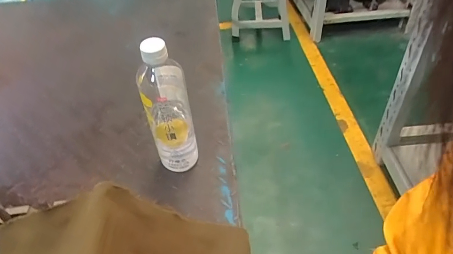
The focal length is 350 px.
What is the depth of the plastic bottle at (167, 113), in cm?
48.8
